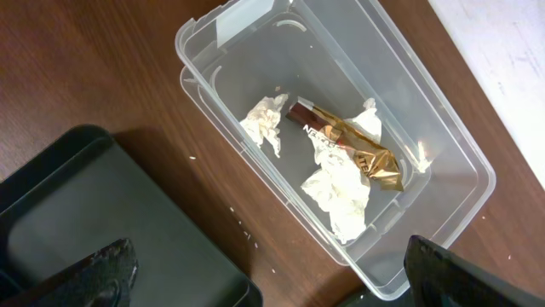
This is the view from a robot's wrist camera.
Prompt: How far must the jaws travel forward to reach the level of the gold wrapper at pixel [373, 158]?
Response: 223 millimetres

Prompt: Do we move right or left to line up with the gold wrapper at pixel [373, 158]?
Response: right

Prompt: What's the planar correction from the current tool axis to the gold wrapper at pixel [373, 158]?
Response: right 119 millimetres, down 76 millimetres

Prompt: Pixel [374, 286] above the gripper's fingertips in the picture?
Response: no

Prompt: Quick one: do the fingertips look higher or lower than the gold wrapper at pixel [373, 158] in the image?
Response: lower

